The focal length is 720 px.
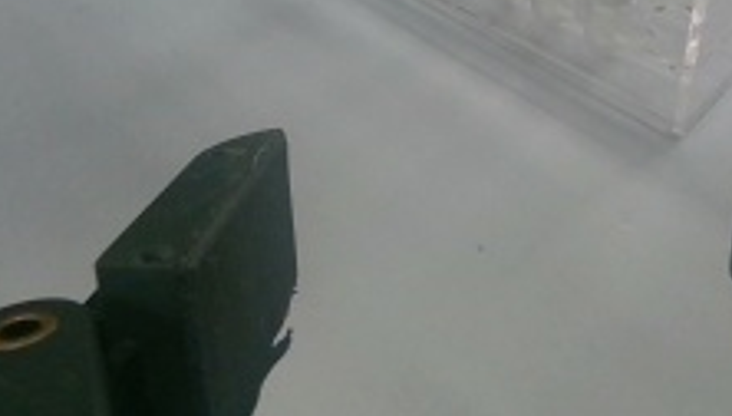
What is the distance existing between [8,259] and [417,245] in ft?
0.452

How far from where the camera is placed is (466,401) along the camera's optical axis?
194 mm

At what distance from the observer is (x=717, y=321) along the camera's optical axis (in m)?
0.190

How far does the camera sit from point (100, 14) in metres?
0.322

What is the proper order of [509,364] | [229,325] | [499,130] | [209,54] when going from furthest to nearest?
[209,54]
[499,130]
[509,364]
[229,325]

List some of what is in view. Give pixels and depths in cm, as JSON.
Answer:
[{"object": "white table", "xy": [14, 37], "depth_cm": 32.4}]

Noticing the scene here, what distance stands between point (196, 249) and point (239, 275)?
0.42 inches

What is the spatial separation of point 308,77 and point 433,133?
2.29 inches

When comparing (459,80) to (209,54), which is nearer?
(459,80)

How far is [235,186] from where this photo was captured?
89 millimetres

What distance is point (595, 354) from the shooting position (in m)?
0.193

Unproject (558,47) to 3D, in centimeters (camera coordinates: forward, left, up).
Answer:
(26.0, -7.2, 6.0)

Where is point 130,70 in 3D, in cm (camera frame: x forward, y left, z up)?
(29.8, 9.2, 5.5)

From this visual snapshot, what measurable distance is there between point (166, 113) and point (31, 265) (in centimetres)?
7.1

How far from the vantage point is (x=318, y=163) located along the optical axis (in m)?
0.252

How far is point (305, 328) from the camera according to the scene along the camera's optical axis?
217mm

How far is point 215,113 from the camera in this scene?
27.5cm

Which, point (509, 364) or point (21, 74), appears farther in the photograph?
point (21, 74)
